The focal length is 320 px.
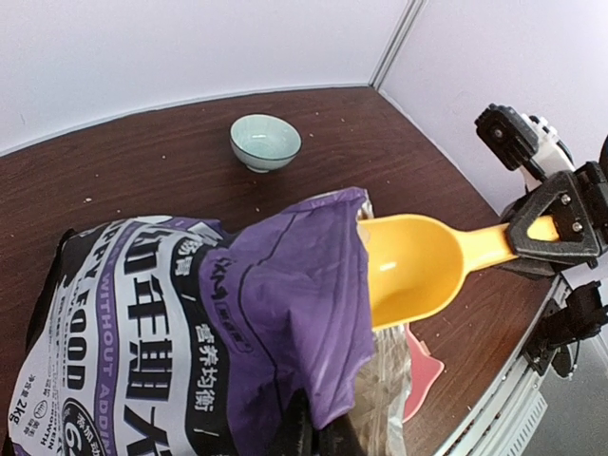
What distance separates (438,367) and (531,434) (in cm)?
27.7

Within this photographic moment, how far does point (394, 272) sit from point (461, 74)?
722 mm

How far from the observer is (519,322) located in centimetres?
49.2

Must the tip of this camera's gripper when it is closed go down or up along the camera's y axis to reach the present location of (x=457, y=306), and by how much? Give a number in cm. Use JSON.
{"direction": "down", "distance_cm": 5.7}

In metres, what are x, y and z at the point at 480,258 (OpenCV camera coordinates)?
(0.096, 0.012, 0.166)

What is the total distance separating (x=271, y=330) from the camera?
0.311ft

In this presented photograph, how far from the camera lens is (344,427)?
0.069m

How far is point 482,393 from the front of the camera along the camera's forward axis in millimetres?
389

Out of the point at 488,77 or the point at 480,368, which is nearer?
the point at 480,368

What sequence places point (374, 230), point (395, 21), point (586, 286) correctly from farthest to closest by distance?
point (395, 21) > point (586, 286) > point (374, 230)

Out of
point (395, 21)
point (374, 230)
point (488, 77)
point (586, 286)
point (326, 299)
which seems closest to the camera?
point (326, 299)

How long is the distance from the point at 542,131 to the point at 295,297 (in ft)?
0.805

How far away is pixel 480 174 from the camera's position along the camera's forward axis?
727 mm

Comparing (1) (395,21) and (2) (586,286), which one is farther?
(1) (395,21)

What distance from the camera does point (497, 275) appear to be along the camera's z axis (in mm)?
543

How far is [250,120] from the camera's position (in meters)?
0.485

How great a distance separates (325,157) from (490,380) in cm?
47.5

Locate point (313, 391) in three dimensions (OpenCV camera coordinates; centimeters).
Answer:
(0.0, 3.7, 7.1)

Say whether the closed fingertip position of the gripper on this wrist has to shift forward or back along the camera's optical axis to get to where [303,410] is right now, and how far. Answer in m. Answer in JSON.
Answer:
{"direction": "back", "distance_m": 0.017}

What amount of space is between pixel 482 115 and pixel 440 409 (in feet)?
1.172

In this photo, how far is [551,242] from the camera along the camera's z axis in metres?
0.166

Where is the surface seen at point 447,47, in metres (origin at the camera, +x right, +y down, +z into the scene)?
(0.345, -0.481, 0.665)

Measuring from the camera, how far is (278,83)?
685mm

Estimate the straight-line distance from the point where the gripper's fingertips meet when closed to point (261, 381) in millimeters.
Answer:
19

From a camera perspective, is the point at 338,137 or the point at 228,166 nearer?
the point at 228,166

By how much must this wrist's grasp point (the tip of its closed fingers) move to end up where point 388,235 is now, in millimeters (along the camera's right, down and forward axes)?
(42, -54, 86)

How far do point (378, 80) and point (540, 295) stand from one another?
72.2cm
